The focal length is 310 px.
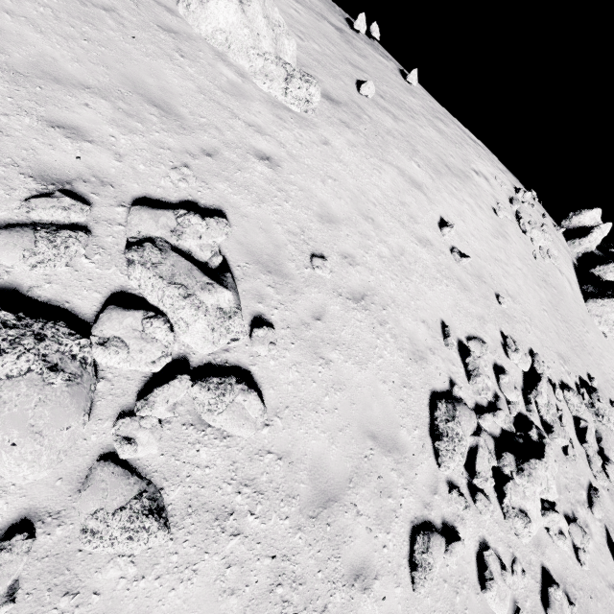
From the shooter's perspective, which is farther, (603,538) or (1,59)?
(603,538)

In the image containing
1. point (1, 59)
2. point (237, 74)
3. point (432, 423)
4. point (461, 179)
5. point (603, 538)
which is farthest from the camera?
point (461, 179)

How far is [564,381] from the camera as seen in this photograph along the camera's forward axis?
12.5 m

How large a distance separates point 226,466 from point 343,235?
19.5ft

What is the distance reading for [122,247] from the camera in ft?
15.2

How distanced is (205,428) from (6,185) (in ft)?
13.8

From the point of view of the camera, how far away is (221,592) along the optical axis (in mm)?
3553

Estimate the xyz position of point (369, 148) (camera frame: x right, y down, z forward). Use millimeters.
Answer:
(2260, -5709, 11039)

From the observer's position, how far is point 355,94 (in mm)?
12398

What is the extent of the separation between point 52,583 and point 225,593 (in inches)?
69.5

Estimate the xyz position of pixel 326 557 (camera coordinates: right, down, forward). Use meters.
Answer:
(0.28, 3.58, 4.38)

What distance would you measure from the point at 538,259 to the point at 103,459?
2053 cm

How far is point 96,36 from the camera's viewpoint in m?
6.24

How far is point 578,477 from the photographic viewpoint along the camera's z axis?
395 inches

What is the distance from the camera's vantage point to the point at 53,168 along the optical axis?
4562 mm

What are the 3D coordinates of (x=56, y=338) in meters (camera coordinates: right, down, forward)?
(-2.89, 0.36, 3.54)

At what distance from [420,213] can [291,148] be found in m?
5.38

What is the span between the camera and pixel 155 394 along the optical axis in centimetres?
388

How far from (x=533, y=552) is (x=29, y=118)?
42.9ft

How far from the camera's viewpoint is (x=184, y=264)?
181 inches

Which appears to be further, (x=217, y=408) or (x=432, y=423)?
(x=432, y=423)

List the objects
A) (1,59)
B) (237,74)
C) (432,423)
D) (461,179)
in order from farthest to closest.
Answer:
1. (461,179)
2. (237,74)
3. (432,423)
4. (1,59)
